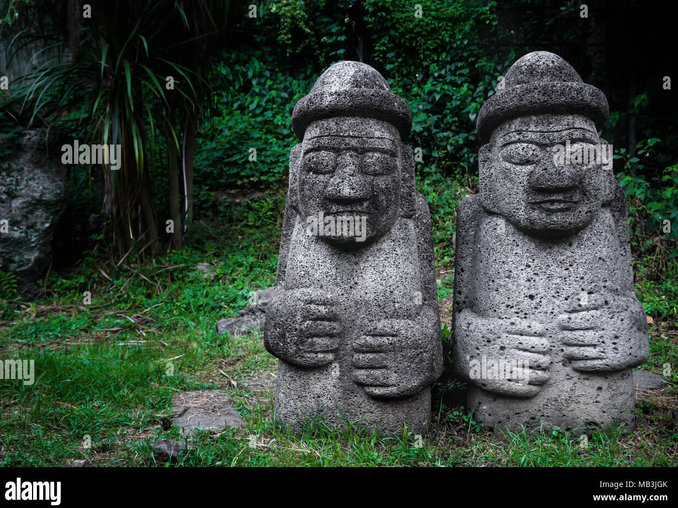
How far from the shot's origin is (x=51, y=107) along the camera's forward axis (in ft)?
19.9

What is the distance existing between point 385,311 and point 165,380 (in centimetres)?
193

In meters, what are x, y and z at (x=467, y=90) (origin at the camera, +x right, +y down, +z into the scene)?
(1.58, -2.01, 6.92)

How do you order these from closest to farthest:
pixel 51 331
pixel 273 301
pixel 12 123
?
pixel 273 301 → pixel 51 331 → pixel 12 123

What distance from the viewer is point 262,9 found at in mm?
8017

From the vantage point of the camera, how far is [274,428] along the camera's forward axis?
9.54 ft

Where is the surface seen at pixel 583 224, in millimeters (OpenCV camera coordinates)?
(1185, -144, 2724)

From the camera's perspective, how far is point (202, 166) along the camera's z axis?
295 inches

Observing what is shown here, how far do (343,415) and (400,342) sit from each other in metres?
0.46

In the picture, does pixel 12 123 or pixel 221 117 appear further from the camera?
pixel 221 117

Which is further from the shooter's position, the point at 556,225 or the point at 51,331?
the point at 51,331

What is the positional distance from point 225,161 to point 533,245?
216 inches

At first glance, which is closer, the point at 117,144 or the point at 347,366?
the point at 347,366

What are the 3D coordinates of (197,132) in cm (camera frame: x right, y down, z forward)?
(-182, -156, 720)

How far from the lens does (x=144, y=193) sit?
5.99 metres

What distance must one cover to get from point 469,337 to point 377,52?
238 inches

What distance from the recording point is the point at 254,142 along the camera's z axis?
7608 mm

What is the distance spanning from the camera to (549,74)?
272 cm

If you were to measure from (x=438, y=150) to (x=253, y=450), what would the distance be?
17.7 feet

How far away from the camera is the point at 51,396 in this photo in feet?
11.5

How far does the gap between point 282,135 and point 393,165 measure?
530 cm

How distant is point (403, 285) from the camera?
9.05 ft
